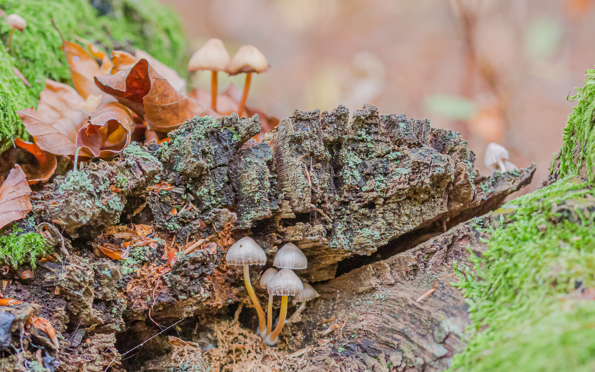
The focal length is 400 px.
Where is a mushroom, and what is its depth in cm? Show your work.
Location: (246, 259)
Opposite edges: (241, 238), (263, 329)
Size in the image = √((263 − 241)² + (329 − 238)²) = 94 px
True size ≈ 4.1 cm
Depth = focal length × true size / size in the image = 400 × 4.1 / 94 = 17.4 cm
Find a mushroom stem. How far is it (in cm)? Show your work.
Location: (254, 299)
Opposite edges: (244, 265), (266, 326)
Size in the image = √((266 − 244)² + (326 − 265)²) = 65 px
True size ≈ 3.2 cm
Depth = focal length × true size / size in the image = 400 × 3.2 / 65 = 19.7 cm
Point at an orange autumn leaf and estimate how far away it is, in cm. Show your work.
Location: (150, 96)
Opposite edges: (98, 76), (208, 113)
Size in the image = √((208 − 98)² + (113 − 76)²) = 116 px
True size ≈ 5.5 cm
Depth = focal length × true size / size in the image = 400 × 5.5 / 116 = 19.0 cm
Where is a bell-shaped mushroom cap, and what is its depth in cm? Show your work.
Location: (247, 61)
Opposite edges: (227, 65), (266, 58)
Size in the image = √((266 − 227)² + (65 − 58)²) = 40 px
True size ≈ 2.2 cm
Depth = focal length × true size / size in the image = 400 × 2.2 / 40 = 22.0 cm
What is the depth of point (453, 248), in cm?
16.7
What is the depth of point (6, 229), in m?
0.160
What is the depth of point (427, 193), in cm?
18.6
